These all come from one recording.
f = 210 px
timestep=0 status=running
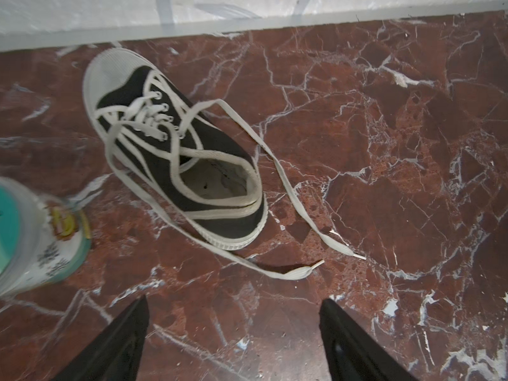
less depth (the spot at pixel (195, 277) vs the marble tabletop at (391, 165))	the spot at pixel (195, 277)
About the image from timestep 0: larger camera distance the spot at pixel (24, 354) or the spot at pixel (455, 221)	the spot at pixel (455, 221)
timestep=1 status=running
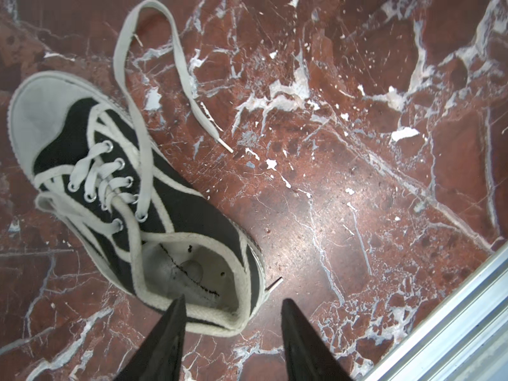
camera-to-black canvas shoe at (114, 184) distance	14.8 centimetres
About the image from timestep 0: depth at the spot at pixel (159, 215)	22.5 centimetres
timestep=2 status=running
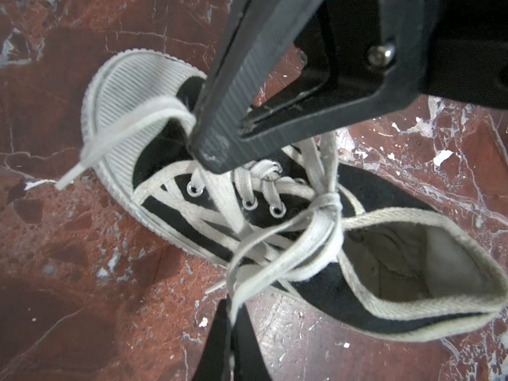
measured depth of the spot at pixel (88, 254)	12.7 centimetres
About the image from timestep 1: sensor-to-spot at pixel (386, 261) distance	23.2 centimetres
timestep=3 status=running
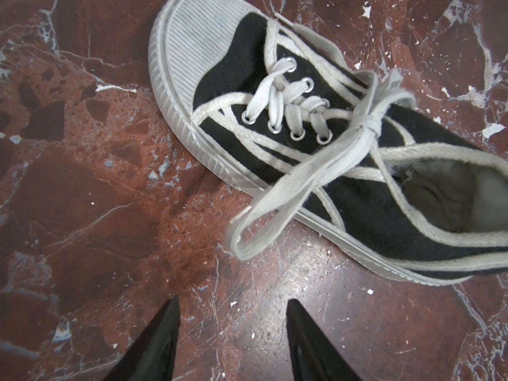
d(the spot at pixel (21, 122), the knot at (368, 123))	20.8 centimetres
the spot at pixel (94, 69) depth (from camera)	14.0 centimetres
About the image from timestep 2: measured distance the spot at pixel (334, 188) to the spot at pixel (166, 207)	8.3 centimetres
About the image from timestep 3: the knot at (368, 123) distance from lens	10.8 centimetres
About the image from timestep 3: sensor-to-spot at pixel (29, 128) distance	12.7 centimetres
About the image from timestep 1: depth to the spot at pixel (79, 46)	17.9 centimetres
